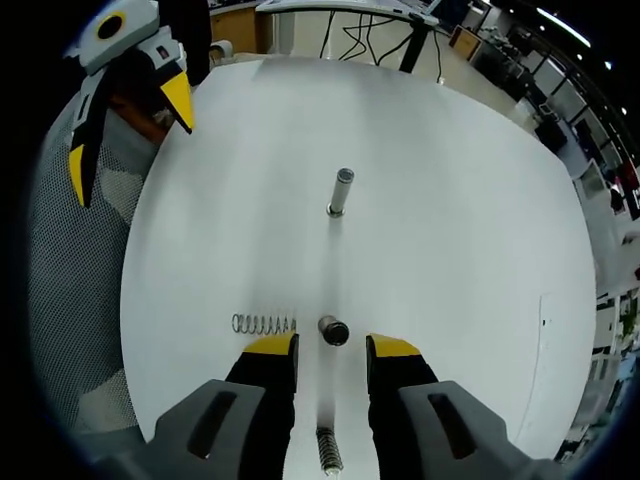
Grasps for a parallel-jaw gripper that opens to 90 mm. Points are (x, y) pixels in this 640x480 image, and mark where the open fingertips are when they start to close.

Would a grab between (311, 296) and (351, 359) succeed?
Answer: Yes

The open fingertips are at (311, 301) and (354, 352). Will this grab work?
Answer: Yes

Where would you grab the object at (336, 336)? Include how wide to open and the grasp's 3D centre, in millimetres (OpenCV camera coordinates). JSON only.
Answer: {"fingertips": [[311, 346], [350, 310]], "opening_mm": 38, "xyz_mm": [2, 60, 141]}

